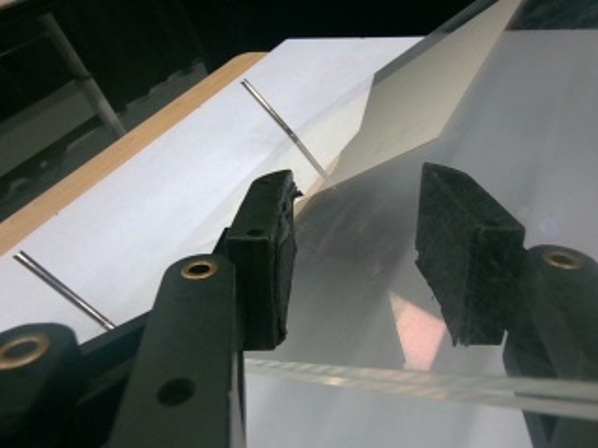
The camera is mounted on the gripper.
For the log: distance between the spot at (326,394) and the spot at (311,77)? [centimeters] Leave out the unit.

39.5

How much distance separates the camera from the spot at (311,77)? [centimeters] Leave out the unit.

49.4

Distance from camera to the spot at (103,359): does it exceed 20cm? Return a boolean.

False

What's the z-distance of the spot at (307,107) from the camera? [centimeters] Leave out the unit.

43.8

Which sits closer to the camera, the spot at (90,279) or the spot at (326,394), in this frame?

spot at (326,394)

